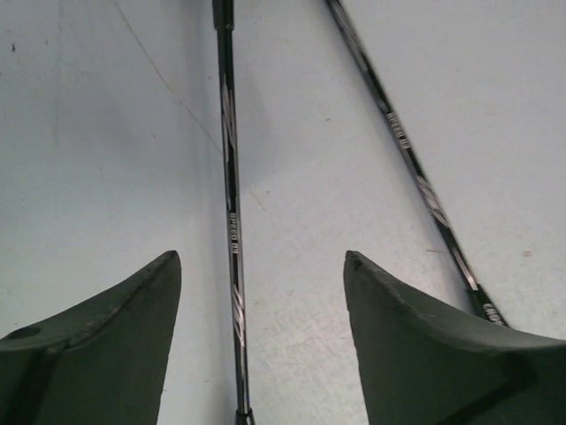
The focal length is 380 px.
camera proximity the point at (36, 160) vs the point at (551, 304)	the point at (36, 160)
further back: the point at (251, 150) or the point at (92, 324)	the point at (251, 150)
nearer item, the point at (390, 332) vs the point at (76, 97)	the point at (390, 332)
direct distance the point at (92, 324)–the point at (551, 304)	26cm
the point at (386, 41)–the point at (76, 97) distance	15cm
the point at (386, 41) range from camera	19cm
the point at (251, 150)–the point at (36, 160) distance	10cm
